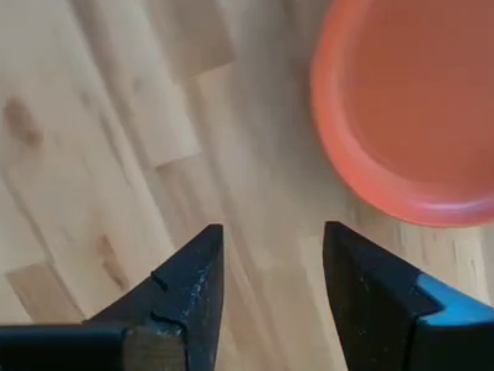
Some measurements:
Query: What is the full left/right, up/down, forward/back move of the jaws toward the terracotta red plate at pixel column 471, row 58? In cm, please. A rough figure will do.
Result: right by 14, up by 3, forward by 17
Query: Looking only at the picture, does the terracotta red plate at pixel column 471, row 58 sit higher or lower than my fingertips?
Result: higher
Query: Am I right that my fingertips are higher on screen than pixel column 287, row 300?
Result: yes
